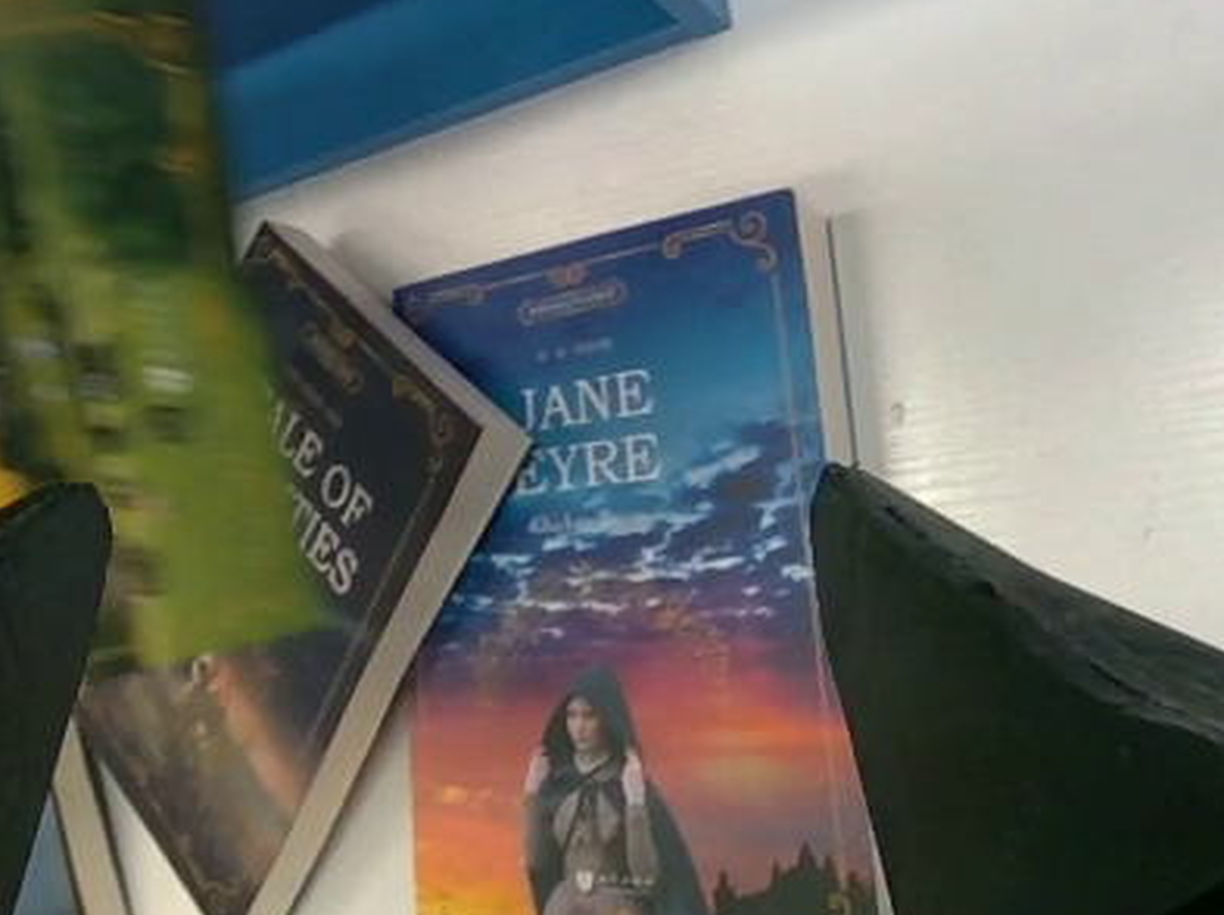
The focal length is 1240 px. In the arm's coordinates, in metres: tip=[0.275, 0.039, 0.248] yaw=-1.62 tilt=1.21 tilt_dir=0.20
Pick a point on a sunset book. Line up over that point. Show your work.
Sunset book: at (633, 770)
Where the gripper would land: (935, 586)
Gap right in the image ≈ -0.078 m
Gap up in the image ≈ -0.046 m
Image right, in the arm's axes = (cos(yaw), sin(yaw)) = (cos(-1.62), sin(-1.62)) = (-0.049, -0.999)
Image up, in the arm's axes = (-sin(yaw), cos(yaw)) = (0.999, -0.049)
Move = gap right · image right + gap up · image up = -0.078 · (-0.049, -0.999) + (-0.046) · (0.999, -0.049) = (-0.042, 0.080) m
New position = tip + move = (0.275, 0.039) + (-0.042, 0.080) = (0.233, 0.119) m
Length of the move = √((-0.042)² + 0.080²) = 0.090 m
Already lined up (within 0.02 m)? 0.090 ≥ 0.02, so no
